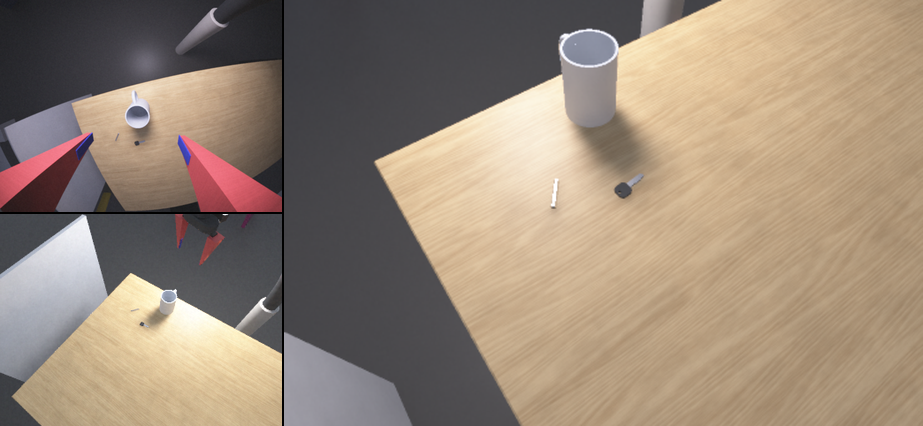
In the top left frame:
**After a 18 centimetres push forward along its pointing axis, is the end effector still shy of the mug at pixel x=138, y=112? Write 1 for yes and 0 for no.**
1

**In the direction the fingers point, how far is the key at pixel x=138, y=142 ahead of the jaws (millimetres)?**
The fingertips would draw level with the key at pixel x=138, y=142 after a forward move of 315 millimetres.

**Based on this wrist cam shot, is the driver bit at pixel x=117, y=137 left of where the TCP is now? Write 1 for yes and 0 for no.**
1

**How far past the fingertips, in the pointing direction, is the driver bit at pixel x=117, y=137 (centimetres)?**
Along the gripper's pointing direction, the driver bit at pixel x=117, y=137 lies ahead of the fingertips by 32 centimetres.

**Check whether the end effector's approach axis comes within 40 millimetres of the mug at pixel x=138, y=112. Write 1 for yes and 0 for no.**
0

